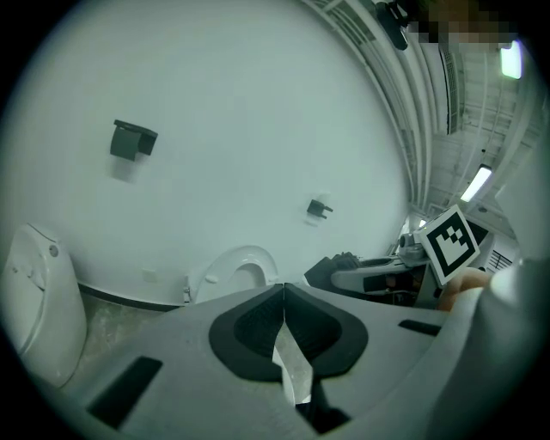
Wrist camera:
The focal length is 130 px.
point (241, 255) further from lens than point (313, 272)
(Y/N)
Y

which is nearer, point (198, 168) or point (197, 251)
Checking point (198, 168) against point (197, 251), the one with less depth is point (198, 168).

Estimate the true distance between point (195, 145) and point (198, 168).
A string stretched from point (195, 145) to point (198, 168) would measure 4.0 in.

how far past point (195, 145) is point (221, 219), depth-wise
Compared with point (195, 145), point (221, 219) is farther from the lens by 7.3 in.

How far back from the lens is point (255, 134)?
From the viewpoint of this photo, point (255, 134) is 22.8 in away.

